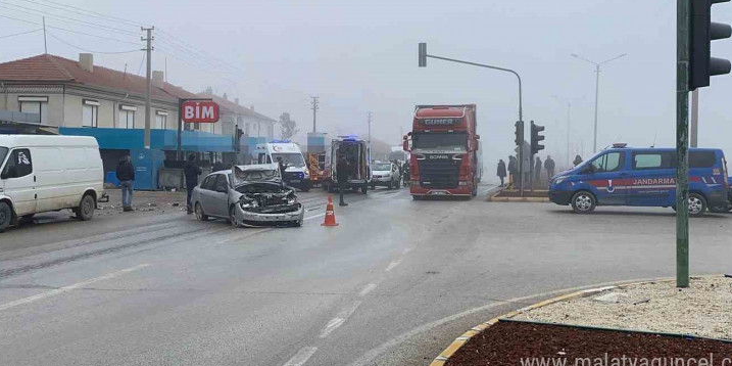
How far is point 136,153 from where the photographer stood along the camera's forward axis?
1440 inches

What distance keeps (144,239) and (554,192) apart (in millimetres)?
14092

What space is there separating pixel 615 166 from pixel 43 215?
57.7 ft

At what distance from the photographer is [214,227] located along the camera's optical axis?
18.8 metres

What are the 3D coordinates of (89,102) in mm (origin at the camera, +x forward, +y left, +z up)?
(48021, 17727, 5133)

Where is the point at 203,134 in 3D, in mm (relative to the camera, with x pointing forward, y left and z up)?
(43797, 9441, 2819)

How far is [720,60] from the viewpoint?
9.06 metres

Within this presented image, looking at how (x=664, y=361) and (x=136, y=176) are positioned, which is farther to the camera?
(x=136, y=176)

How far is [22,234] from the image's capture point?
1688 cm

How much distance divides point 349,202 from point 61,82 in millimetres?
25036

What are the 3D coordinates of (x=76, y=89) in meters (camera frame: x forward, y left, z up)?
(46.78, 18.11, 5.83)

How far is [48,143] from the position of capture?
62.4 ft

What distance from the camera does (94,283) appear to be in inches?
399

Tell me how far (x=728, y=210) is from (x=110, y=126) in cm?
3847

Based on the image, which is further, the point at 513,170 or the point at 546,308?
the point at 513,170

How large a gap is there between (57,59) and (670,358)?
53589 millimetres

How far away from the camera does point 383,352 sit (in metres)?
6.68

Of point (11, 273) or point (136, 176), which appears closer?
point (11, 273)

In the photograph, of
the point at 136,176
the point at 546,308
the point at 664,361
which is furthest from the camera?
the point at 136,176

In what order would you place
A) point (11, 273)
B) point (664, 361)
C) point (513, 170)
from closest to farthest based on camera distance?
point (664, 361) → point (11, 273) → point (513, 170)

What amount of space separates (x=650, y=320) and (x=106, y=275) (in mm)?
7340

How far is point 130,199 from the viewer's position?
23.9 metres

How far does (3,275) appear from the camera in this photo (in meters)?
10.7
